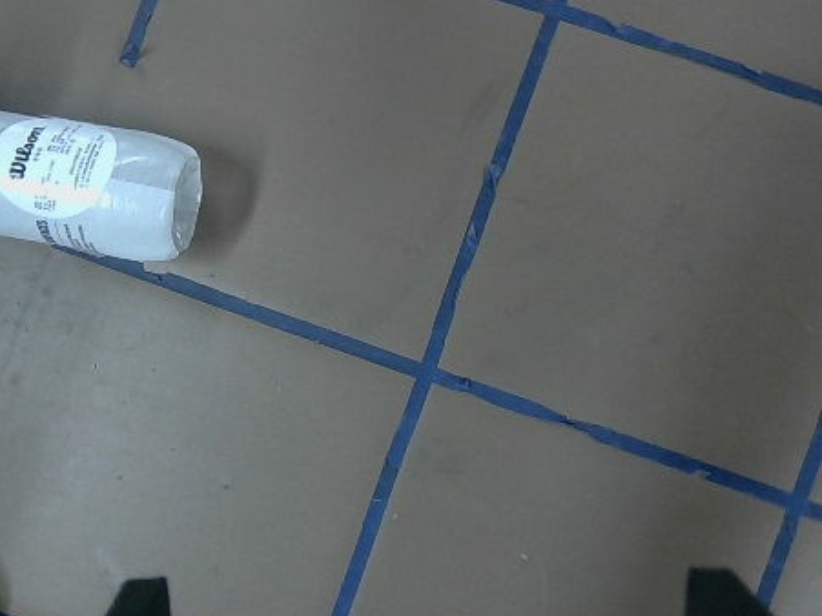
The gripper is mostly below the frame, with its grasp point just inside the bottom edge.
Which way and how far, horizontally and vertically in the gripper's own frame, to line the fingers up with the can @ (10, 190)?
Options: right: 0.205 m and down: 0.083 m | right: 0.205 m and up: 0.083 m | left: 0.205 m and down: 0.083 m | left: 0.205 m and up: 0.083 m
left: 0.205 m and up: 0.083 m
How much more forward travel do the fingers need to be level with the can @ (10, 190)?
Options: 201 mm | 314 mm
314 mm
